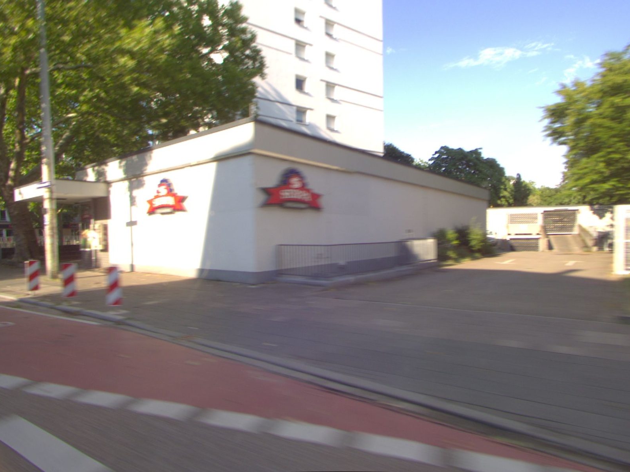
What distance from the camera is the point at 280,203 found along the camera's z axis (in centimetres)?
1145

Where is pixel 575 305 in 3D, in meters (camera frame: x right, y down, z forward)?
(5.21, 1.33, 7.38)

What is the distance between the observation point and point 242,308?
8123mm

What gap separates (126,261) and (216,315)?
1005 cm

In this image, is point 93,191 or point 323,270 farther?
point 93,191

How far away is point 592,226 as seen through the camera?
1197 inches

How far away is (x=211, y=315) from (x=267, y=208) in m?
4.36

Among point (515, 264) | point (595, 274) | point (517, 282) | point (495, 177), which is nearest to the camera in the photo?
point (517, 282)

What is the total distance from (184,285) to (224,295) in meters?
2.32

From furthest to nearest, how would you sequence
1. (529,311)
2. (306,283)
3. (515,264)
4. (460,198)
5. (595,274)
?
(460,198) > (515,264) > (595,274) > (306,283) > (529,311)

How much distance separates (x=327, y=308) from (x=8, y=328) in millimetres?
5493

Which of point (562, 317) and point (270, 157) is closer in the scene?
point (562, 317)

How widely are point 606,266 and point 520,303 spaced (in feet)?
40.0

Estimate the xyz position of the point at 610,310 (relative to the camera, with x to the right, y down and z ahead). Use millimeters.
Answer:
(5456, 1324, 6795)

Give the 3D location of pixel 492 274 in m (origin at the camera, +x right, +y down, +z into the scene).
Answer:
(6.49, 1.36, 13.71)

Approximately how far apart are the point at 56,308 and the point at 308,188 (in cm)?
728

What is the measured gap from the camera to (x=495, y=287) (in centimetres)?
1021

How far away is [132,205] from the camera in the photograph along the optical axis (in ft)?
50.9

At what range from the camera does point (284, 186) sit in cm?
1158

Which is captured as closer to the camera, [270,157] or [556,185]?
[270,157]

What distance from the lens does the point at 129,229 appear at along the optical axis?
51.4 feet

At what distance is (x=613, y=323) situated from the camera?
227 inches

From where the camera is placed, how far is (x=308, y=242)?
41.3 ft
